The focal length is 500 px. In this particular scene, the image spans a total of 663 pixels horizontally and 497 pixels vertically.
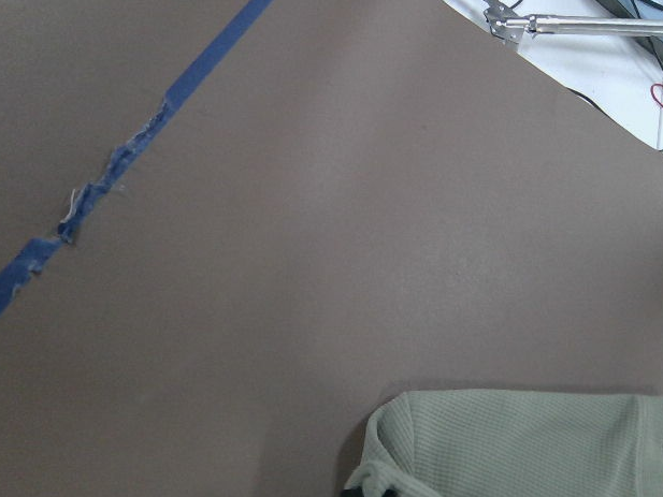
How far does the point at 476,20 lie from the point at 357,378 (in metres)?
0.460

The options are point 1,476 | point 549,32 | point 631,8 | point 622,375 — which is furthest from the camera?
point 631,8

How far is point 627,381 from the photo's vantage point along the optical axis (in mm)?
281

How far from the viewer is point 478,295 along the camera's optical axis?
266 mm

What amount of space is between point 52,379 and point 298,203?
12.9cm

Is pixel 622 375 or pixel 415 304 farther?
pixel 622 375

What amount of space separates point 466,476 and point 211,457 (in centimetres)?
11.4

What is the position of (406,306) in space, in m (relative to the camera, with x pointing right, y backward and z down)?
(0.037, -0.248, 0.029)

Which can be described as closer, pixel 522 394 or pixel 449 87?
pixel 522 394

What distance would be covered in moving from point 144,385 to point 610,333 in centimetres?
25.5

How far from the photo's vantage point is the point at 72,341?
0.189m

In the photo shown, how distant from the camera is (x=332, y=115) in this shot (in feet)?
0.913

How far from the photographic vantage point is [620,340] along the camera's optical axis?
0.291 metres

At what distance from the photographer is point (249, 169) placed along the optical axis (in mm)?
246

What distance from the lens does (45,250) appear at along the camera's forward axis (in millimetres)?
198

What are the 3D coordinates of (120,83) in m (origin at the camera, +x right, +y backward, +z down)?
(-0.100, -0.239, -0.079)

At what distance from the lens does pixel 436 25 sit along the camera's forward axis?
34.2 cm

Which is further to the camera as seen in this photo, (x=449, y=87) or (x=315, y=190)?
(x=449, y=87)

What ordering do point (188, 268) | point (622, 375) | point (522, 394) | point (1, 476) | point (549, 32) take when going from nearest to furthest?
point (1, 476), point (188, 268), point (522, 394), point (622, 375), point (549, 32)

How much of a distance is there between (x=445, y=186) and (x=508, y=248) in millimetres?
51

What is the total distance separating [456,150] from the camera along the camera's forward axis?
0.303m

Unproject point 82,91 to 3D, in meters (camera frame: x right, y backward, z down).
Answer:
(-0.114, -0.230, -0.072)

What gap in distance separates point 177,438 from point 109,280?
0.224ft
